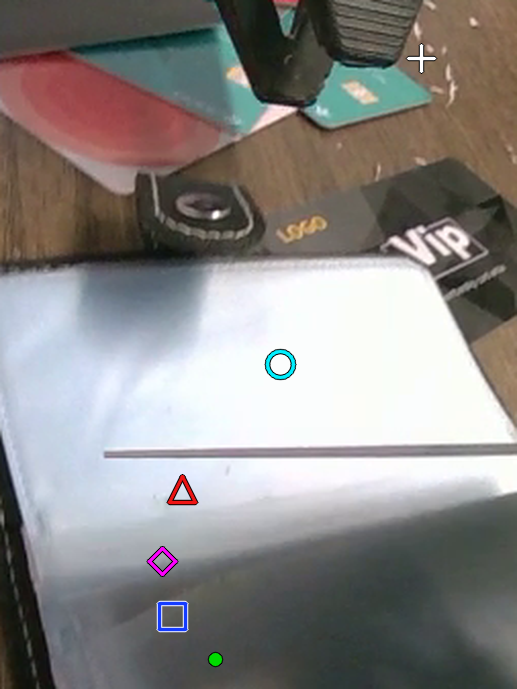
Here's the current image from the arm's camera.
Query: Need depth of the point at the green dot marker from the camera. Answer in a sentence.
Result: The point at the green dot marker lies at roughly 0.097 metres from the camera.
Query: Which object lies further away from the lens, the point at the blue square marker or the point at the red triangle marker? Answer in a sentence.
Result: From the camera's viewpoint, the farther of the point at the blue square marker and the point at the red triangle marker is the point at the red triangle marker.
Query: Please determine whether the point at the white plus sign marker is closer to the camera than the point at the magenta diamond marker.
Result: No.
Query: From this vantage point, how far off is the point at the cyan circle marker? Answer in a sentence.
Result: The point at the cyan circle marker appears at a camera distance of 0.150 metres.
